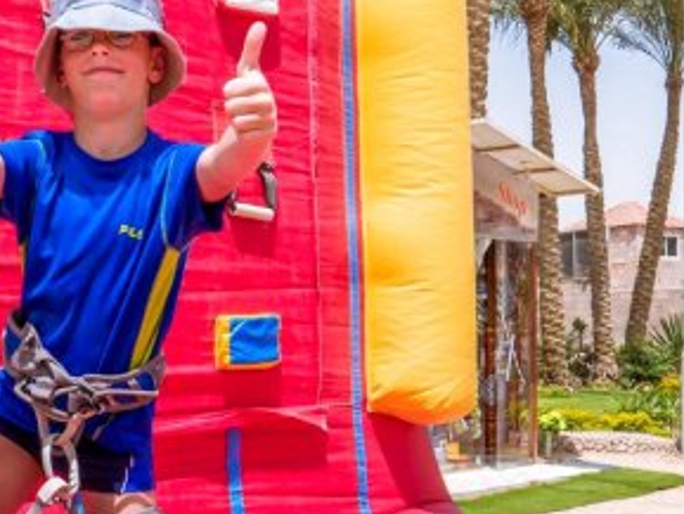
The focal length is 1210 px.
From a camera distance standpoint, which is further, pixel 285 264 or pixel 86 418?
pixel 285 264

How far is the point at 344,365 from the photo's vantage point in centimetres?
414

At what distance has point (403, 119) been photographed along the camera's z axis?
14.2ft

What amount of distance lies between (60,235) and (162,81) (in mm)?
402

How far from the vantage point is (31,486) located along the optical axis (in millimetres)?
2273

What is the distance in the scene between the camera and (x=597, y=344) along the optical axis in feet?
89.9

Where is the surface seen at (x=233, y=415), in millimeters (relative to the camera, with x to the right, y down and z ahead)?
(-336, 489, 3710)

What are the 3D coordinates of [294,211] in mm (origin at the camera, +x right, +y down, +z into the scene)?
(-160, -146, 4067)

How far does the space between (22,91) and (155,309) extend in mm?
1317

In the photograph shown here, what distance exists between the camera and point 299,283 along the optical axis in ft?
13.2

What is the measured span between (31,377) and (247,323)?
5.56 feet

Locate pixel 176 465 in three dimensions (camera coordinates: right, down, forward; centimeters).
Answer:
(-49, 61, 351)

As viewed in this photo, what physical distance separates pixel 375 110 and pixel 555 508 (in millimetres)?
7140

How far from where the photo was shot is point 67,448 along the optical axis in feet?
6.82

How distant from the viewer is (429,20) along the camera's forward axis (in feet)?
14.4

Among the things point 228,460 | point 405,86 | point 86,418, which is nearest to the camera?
point 86,418

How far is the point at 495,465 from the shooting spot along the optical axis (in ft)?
44.7

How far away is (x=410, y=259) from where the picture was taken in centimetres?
424

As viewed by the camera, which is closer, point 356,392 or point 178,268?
point 178,268

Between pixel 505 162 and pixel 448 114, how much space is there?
8.24m

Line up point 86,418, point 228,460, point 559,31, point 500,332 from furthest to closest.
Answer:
point 559,31
point 500,332
point 228,460
point 86,418

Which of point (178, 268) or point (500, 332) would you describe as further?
point (500, 332)

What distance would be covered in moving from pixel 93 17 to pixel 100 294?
49 cm
